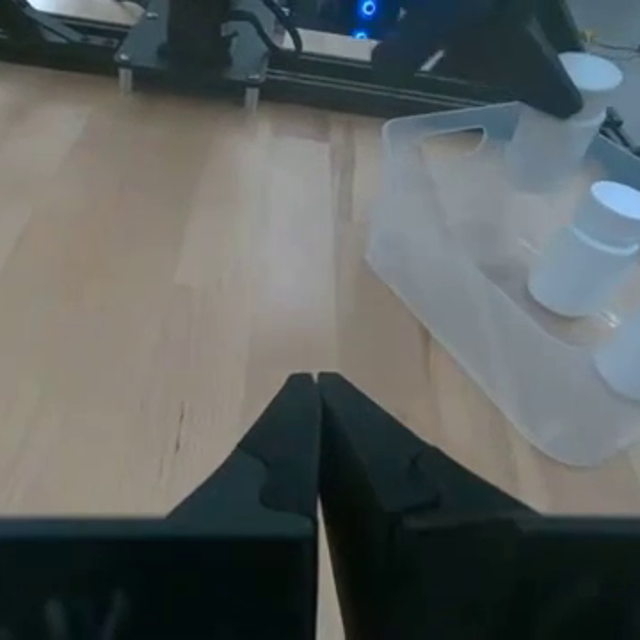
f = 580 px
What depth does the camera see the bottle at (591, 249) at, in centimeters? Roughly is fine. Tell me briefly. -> The depth of the bottle at (591, 249) is 31 centimeters.
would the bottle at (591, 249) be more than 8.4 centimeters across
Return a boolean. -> False
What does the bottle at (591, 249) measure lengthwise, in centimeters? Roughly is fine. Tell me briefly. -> Taking its longest dimension, the bottle at (591, 249) measures about 8 centimeters.
